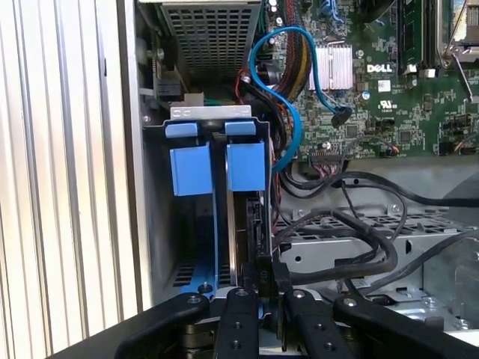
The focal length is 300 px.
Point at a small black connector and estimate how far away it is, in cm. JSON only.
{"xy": [341, 116], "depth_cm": 29.6}
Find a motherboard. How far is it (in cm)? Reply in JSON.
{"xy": [420, 110], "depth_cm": 30.7}
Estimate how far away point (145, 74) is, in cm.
17.5
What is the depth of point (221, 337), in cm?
8.3
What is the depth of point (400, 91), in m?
0.303
